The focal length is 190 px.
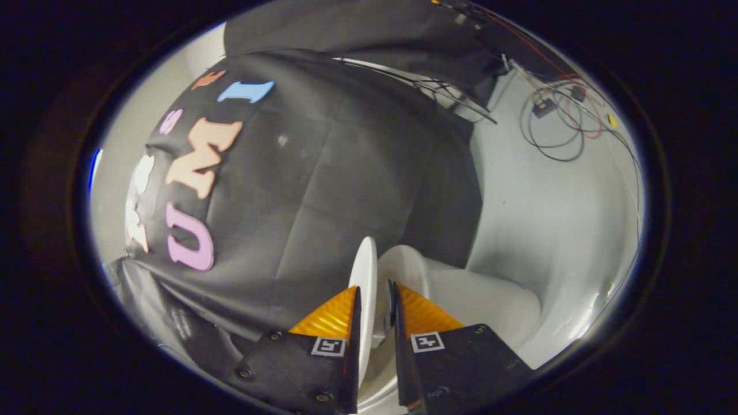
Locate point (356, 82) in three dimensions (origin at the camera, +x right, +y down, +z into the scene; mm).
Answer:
(-78, -734, 696)

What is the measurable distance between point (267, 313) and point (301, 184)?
66.5cm

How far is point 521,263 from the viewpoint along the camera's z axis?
1.508ft

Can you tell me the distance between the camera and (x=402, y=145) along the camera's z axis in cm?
75.4

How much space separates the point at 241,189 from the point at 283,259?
355 mm

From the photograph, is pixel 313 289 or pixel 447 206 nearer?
pixel 313 289

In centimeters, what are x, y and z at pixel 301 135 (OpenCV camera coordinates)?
(-28.5, -36.2, 65.5)

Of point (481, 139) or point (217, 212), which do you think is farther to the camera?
point (481, 139)

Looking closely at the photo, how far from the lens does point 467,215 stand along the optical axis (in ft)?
2.749

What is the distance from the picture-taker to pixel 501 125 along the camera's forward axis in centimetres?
69.8

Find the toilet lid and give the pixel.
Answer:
[365, 271]

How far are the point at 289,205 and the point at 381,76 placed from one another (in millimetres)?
900

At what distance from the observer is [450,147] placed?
32.21 inches

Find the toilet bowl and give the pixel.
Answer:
[461, 294]

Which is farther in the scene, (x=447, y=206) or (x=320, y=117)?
(x=447, y=206)

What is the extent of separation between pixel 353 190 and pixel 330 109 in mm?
422

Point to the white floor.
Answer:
[553,219]

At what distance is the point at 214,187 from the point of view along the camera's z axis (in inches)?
22.31

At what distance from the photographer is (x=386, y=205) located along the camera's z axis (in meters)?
0.741

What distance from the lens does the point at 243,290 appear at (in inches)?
24.09
